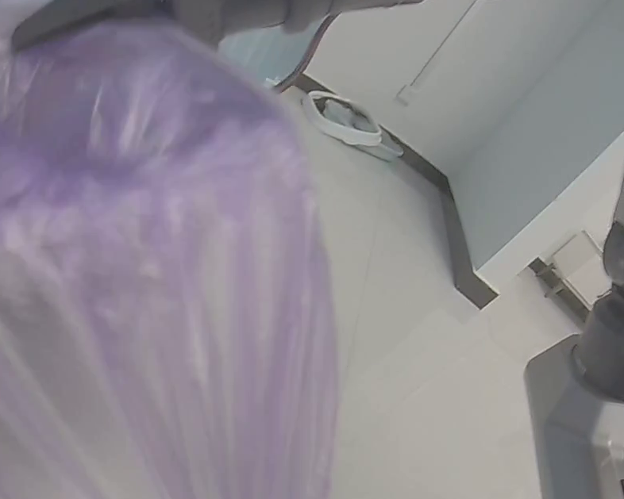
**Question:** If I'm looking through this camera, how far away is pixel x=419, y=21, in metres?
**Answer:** 2.059

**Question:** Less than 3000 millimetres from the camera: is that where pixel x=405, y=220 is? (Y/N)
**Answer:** Y

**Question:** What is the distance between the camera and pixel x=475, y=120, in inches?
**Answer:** 88.0

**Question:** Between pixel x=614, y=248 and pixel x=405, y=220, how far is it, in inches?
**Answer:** 54.4

